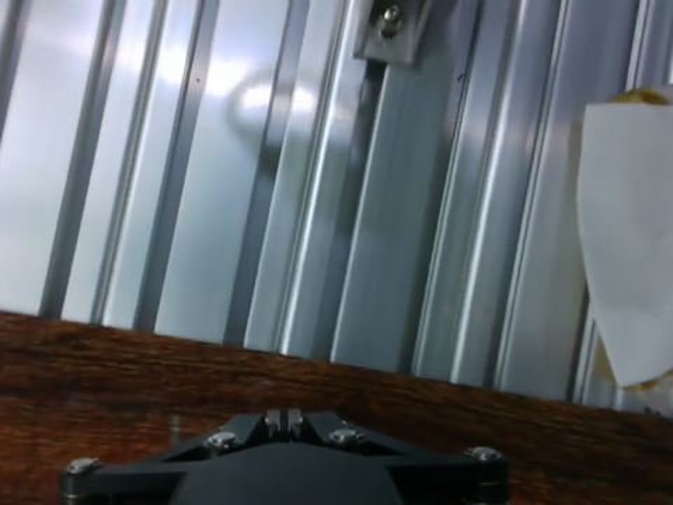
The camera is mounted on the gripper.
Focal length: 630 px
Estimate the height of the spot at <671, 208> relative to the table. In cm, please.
4.2 centimetres
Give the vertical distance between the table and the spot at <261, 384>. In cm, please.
0.0 centimetres
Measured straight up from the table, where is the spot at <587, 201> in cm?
2.3 centimetres
